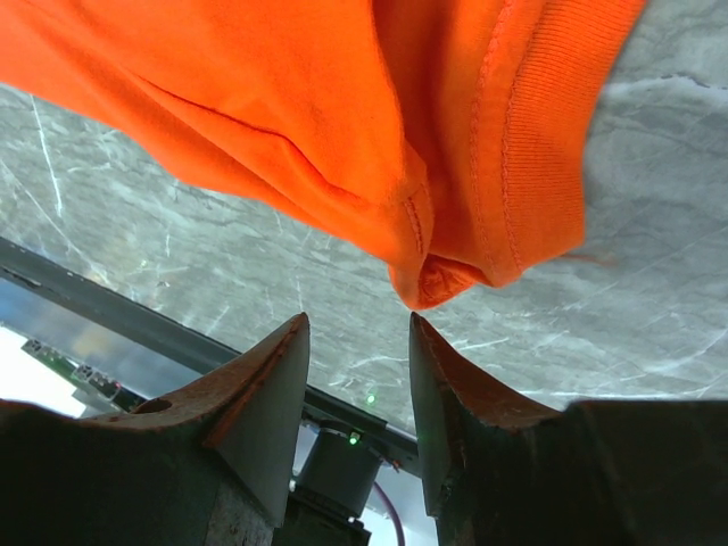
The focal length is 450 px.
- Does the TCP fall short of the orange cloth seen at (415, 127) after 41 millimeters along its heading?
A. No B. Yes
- A.
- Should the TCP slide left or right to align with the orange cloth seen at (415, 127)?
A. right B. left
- A.
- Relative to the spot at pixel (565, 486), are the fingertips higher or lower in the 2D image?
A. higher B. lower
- A.
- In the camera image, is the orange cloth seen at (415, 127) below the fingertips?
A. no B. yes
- A.
